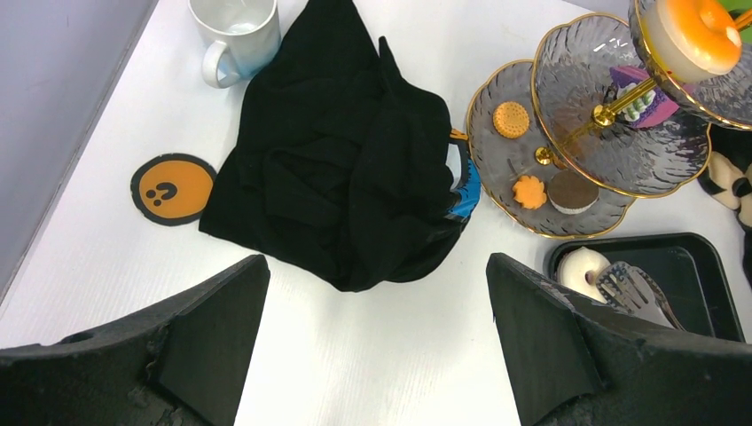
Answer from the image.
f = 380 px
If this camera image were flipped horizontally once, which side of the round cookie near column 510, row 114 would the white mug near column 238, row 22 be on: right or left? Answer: right
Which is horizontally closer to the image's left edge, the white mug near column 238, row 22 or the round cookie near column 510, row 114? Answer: the white mug
